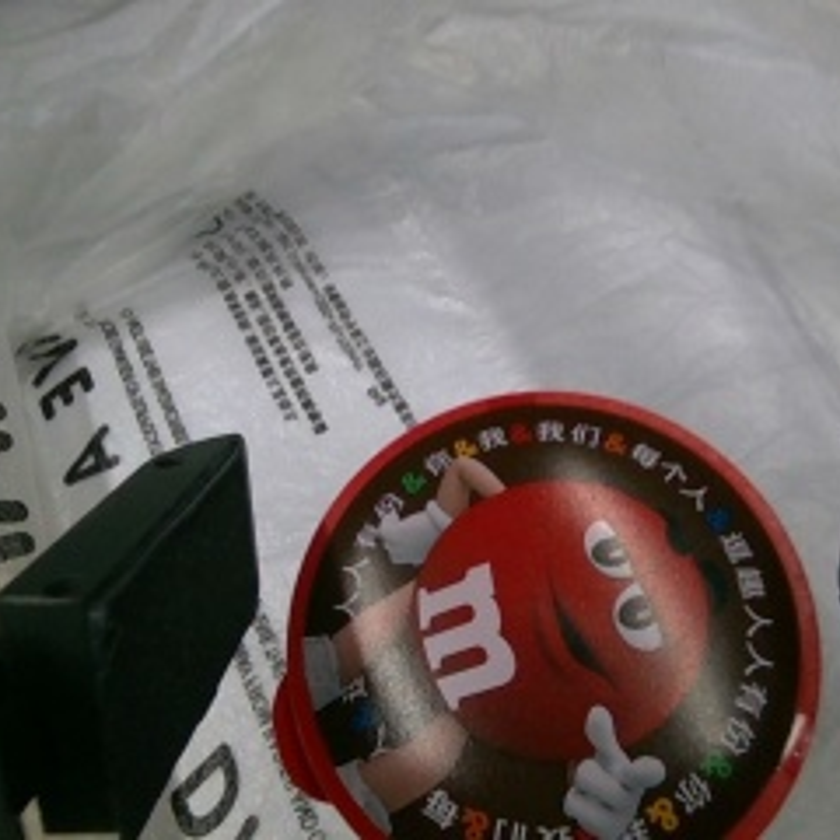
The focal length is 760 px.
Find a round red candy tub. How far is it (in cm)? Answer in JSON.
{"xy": [551, 621], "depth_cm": 8.9}
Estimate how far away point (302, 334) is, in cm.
20.5
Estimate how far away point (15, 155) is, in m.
0.190
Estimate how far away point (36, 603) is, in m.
0.060
